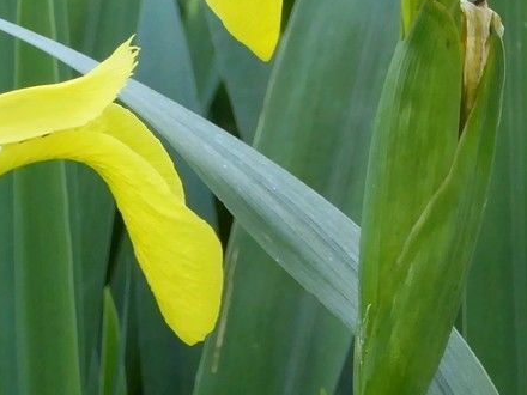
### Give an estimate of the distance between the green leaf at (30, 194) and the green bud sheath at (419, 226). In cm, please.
About 13.6 cm apart.

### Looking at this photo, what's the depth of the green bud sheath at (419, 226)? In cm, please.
The camera is 33.6 cm from the green bud sheath at (419, 226).

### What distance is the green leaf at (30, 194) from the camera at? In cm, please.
It's roughly 44.7 cm from the lens.

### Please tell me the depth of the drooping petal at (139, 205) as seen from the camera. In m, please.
It's about 0.337 m away.

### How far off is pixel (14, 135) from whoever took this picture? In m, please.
I'd say 0.331 m.

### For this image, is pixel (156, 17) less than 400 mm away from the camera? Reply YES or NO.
NO

